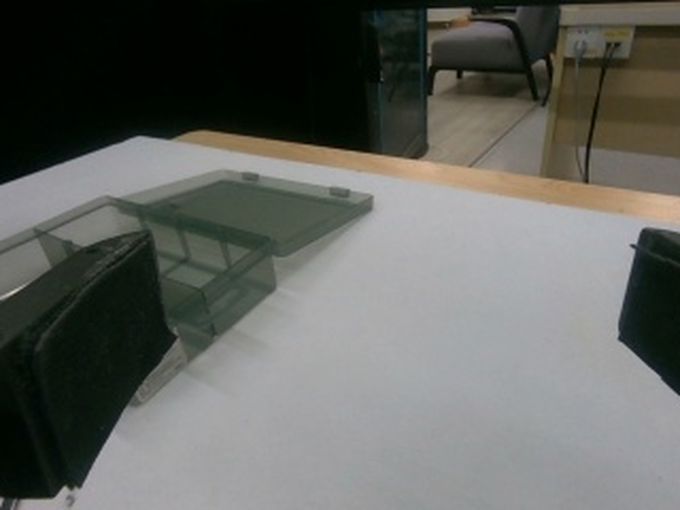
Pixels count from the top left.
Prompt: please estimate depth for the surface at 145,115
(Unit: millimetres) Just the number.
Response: 966

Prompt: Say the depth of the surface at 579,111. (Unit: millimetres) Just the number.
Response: 1409

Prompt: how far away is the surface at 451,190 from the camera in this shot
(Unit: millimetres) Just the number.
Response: 451

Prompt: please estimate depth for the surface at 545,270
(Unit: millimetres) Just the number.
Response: 321

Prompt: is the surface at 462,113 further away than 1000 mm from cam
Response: yes

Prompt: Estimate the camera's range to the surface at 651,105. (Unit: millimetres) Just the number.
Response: 1277

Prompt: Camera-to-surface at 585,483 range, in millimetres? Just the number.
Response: 191

